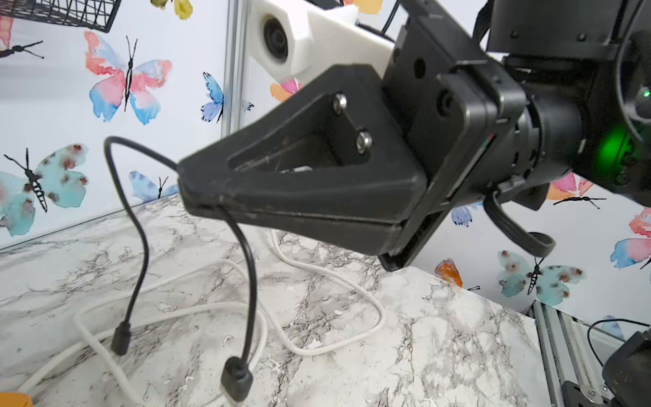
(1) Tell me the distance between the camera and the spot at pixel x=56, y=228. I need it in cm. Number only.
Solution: 53.9
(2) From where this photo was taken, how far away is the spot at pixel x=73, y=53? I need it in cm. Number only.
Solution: 50.7
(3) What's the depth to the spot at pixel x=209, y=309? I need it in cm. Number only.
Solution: 42.6
